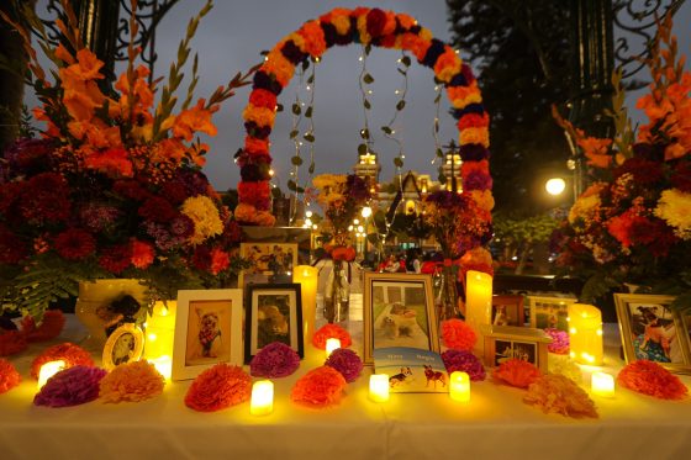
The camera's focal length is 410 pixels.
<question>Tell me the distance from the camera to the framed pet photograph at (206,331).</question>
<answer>81.3 cm</answer>
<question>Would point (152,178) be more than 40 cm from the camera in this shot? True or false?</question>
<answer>true</answer>
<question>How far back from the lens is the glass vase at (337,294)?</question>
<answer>116.6 cm</answer>
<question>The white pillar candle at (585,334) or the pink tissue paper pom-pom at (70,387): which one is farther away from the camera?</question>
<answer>the white pillar candle</answer>
